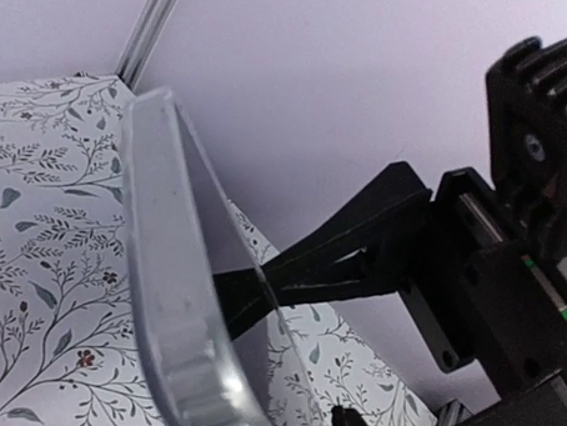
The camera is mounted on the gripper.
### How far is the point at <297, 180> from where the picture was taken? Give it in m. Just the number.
0.579

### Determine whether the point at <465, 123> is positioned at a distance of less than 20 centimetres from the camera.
Nope

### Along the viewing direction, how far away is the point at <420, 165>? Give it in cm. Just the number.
49.3

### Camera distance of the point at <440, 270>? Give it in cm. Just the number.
17.0

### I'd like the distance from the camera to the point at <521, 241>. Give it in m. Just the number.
0.136

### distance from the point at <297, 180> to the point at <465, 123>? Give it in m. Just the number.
0.235

